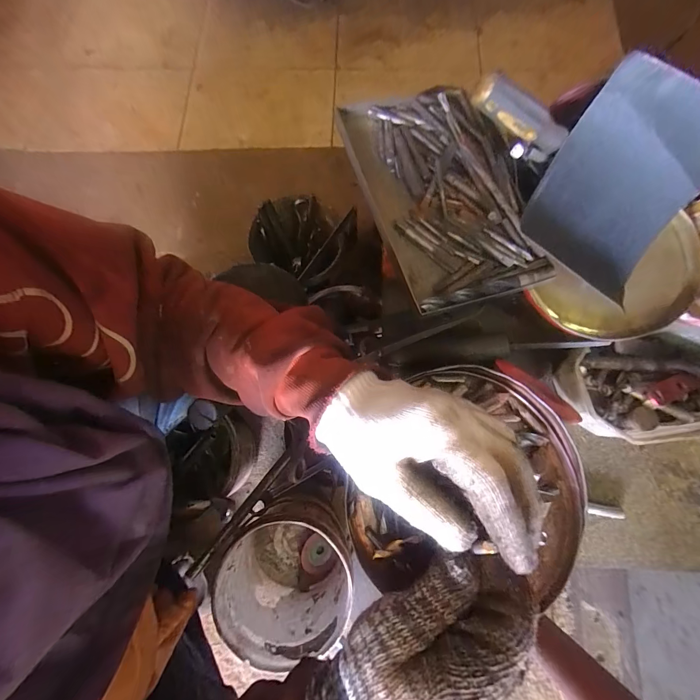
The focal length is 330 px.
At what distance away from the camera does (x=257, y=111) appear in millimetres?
839

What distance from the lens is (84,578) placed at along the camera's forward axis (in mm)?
186

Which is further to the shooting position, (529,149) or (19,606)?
(529,149)

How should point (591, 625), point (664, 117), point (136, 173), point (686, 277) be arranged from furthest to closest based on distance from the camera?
1. point (136, 173)
2. point (591, 625)
3. point (686, 277)
4. point (664, 117)

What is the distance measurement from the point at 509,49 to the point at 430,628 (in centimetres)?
123.1

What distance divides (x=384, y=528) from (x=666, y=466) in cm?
34.7

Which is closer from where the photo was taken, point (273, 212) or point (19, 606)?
point (19, 606)

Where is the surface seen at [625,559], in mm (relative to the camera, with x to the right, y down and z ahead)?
(296, 225, 357)

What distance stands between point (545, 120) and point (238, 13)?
98.8cm

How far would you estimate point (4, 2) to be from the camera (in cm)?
83.1

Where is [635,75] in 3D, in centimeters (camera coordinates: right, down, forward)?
(26.2, -25.2, 30.4)

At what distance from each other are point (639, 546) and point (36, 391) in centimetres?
55.1

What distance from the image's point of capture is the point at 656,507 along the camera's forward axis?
369mm

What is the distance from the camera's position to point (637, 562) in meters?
0.355

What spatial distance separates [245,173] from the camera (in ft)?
2.697

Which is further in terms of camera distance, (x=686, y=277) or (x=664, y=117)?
(x=686, y=277)

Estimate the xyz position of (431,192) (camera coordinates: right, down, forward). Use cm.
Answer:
(8.5, -16.5, 34.7)

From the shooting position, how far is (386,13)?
2.797 feet

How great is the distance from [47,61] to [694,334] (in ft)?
4.647

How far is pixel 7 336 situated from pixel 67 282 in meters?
0.047

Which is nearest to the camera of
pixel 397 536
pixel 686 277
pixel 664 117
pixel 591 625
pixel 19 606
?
pixel 19 606

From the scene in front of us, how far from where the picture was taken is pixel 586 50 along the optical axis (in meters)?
0.852

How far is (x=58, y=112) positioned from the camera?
0.807 metres
